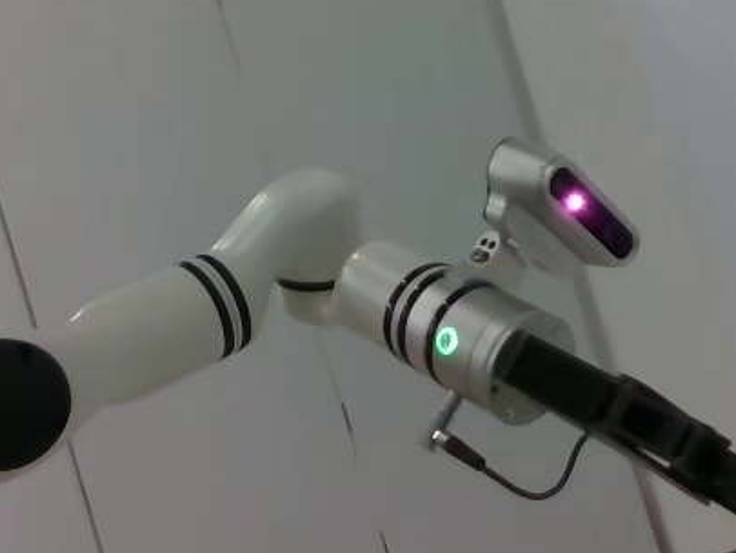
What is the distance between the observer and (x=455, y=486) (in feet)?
5.24

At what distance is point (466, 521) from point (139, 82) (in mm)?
792

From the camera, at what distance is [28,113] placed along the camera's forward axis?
5.316 ft

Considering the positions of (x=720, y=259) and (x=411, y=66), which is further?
(x=411, y=66)

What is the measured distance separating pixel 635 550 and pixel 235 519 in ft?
1.88

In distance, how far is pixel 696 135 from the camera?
1.04 m

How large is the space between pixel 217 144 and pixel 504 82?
1.420 ft

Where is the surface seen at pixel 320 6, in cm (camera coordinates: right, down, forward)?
(-7.0, -40.0, 162.5)

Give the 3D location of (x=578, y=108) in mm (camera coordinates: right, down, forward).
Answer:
(277, -222, 1426)

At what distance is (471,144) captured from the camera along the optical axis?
1617 millimetres

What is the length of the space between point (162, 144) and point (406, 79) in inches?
14.48

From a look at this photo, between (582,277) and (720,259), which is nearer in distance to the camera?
(720,259)

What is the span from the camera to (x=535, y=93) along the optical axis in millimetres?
1582

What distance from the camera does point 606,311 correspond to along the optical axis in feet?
5.13

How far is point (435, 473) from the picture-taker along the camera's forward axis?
5.246 feet

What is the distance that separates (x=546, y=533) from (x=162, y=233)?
702 millimetres

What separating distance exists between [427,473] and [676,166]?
67.1 cm

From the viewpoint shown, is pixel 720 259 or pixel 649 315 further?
pixel 649 315

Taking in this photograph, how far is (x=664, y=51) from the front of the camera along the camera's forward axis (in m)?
1.05

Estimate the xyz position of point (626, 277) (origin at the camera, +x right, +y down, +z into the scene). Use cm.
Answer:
(34.2, 0.2, 144.1)

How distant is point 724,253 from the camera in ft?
3.50
